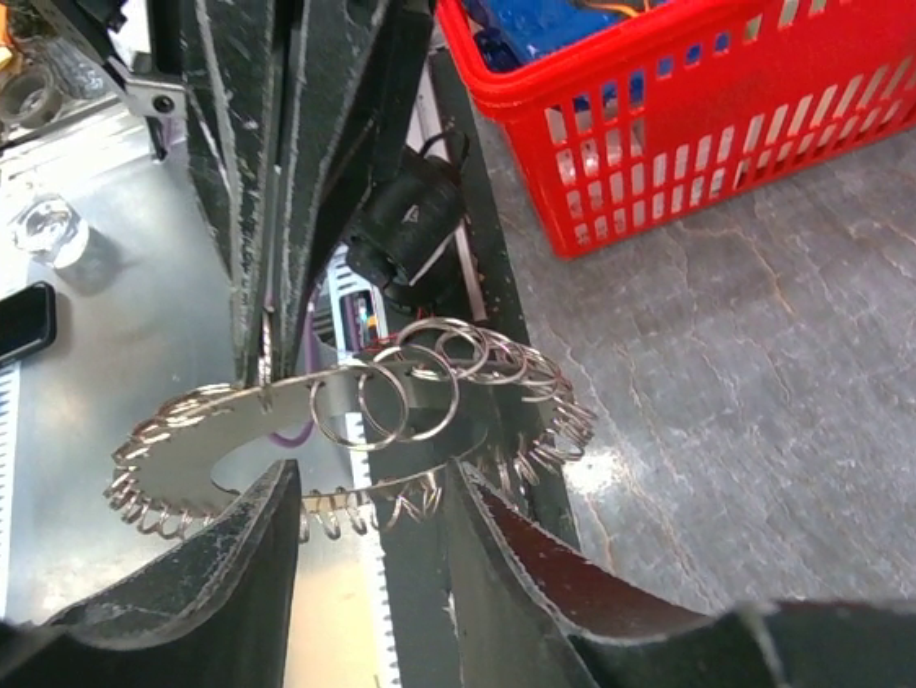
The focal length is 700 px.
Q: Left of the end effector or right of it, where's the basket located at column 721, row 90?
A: right
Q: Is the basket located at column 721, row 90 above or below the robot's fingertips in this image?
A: above
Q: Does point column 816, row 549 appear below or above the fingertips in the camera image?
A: below
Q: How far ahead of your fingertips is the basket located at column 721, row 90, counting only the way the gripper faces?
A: 306 millimeters
